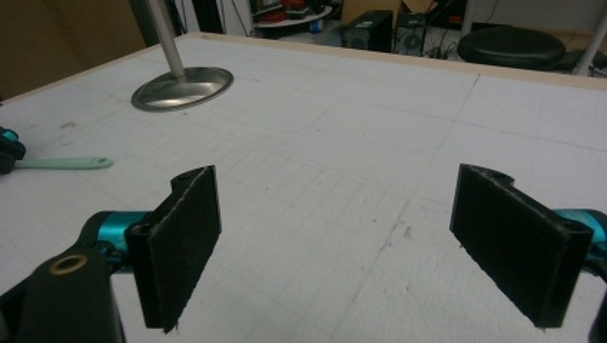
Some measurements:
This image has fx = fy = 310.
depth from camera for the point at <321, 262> Close to 20 cm.
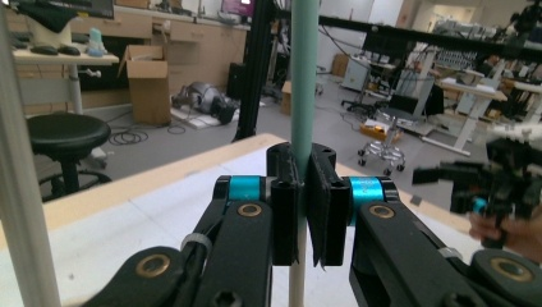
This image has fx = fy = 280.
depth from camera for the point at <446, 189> Close to 205 cm.
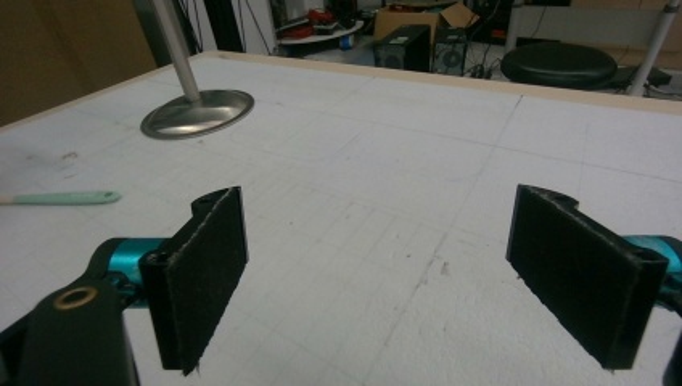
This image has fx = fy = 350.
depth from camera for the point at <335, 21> Close to 297 cm.
